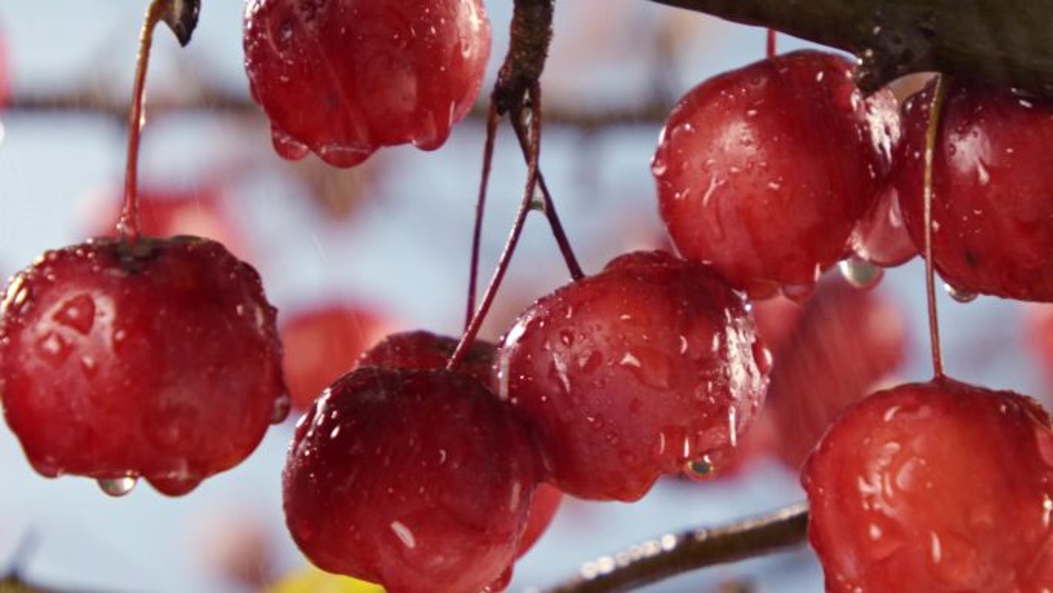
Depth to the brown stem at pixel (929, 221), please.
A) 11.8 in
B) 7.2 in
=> B
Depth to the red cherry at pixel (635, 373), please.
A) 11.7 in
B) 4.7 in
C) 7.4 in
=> C
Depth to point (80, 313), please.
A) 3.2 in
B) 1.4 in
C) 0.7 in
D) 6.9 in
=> D
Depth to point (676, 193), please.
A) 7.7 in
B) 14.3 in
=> A
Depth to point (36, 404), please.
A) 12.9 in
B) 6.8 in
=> B
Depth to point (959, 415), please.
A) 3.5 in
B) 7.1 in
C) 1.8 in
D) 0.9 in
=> B
